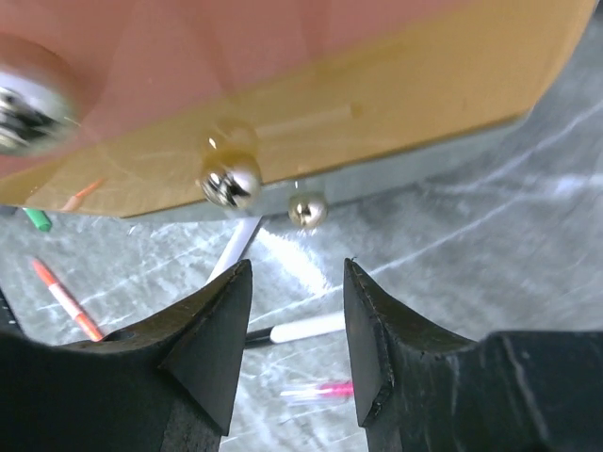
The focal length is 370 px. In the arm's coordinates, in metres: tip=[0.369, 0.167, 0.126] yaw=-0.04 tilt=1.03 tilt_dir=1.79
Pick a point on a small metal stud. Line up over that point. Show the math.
Small metal stud: at (232, 184)
Spot straight below the gripper: (368, 266)
Gap right in the image ≈ -0.011 m
Gap up in the image ≈ 0.031 m
Image right, in the arm's axes = (cos(yaw), sin(yaw)) = (cos(-0.04), sin(-0.04)) = (0.999, -0.040)
Image up, in the arm's axes = (-sin(yaw), cos(yaw)) = (0.040, 0.999)
Move = gap right × image right + gap up × image up = -0.011 × (0.999, -0.040) + 0.031 × (0.040, 0.999) = (-0.010, 0.031) m
Target = tip + move = (0.369, 0.167) + (-0.010, 0.031) = (0.359, 0.198) m
Distance to move = √((-0.010)² + 0.031²) = 0.033 m
Lined up already (within 0.02 m)? 0.033 ≥ 0.02, so no
